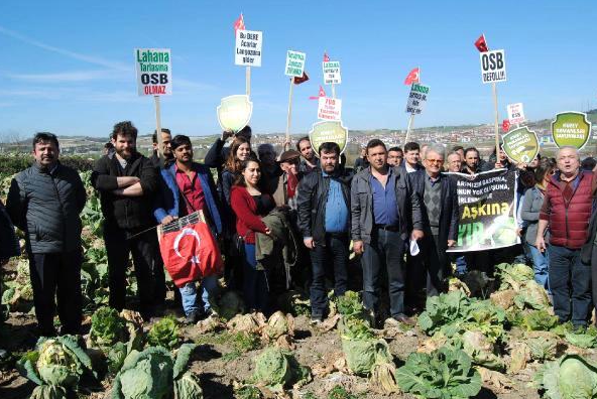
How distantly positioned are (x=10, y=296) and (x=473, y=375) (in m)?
6.44

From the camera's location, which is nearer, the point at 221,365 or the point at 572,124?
the point at 221,365

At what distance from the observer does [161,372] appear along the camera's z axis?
3953mm

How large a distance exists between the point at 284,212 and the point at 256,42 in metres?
3.99

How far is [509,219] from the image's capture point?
7.98 meters

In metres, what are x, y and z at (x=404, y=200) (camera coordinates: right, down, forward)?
(1.36, 0.01, 5.92)

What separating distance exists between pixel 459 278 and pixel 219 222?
13.2ft

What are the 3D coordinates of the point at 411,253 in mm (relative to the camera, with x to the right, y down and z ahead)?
(1494, 710, 6108)

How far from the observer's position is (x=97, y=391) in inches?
177

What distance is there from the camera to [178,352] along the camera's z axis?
424 cm

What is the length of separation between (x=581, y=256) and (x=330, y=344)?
132 inches

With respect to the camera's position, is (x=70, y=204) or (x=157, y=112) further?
(x=157, y=112)

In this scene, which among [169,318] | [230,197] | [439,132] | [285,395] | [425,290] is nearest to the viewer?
[285,395]

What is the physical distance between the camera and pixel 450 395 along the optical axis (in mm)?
3995

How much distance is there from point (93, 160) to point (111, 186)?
93.1ft

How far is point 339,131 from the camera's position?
8.15m

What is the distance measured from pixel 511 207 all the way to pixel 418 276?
2.49 meters

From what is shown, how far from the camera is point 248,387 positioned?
442 cm

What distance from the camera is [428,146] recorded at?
6.77 meters

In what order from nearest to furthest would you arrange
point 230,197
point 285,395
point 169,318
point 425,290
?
point 285,395 → point 169,318 → point 230,197 → point 425,290

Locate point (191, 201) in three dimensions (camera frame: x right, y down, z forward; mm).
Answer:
(-1368, 19, 5907)

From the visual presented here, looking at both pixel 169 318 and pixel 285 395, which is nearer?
pixel 285 395

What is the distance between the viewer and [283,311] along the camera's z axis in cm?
669
